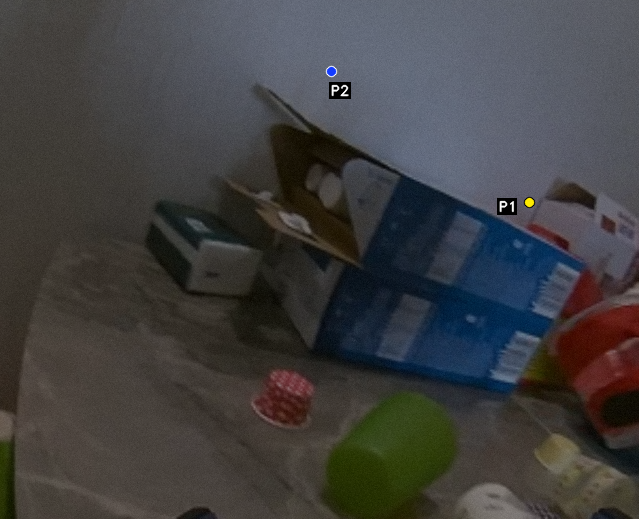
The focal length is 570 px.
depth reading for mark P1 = 96.8 cm.
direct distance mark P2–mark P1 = 44.5 cm.
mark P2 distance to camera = 75.4 cm.
